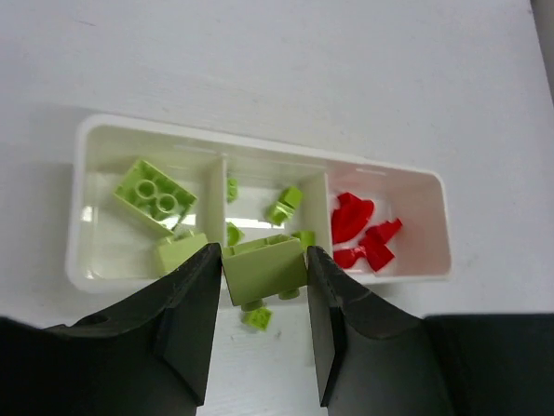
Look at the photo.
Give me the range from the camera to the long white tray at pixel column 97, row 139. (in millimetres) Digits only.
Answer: 212
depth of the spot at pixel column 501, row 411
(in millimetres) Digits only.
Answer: 29
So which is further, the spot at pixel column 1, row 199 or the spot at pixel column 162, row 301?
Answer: spot at pixel column 1, row 199
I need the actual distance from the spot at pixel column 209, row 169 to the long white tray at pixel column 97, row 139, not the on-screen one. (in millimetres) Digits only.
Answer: 81
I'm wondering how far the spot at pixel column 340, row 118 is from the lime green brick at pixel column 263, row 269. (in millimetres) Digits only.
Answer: 266
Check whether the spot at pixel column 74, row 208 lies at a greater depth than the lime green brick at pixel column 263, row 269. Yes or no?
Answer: Yes.
